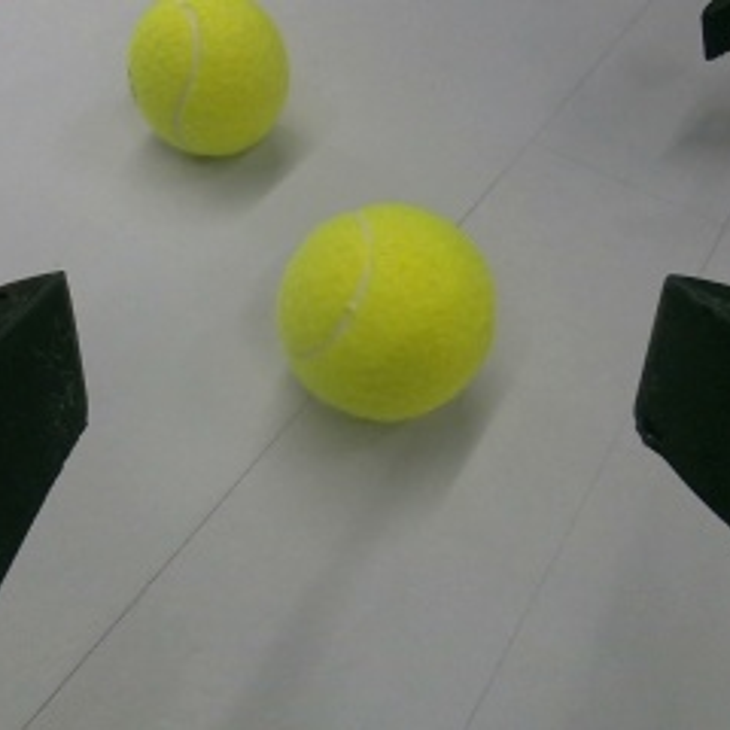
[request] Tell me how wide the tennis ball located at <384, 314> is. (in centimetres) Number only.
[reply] 6.3
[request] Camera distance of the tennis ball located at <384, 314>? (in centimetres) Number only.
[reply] 17.7
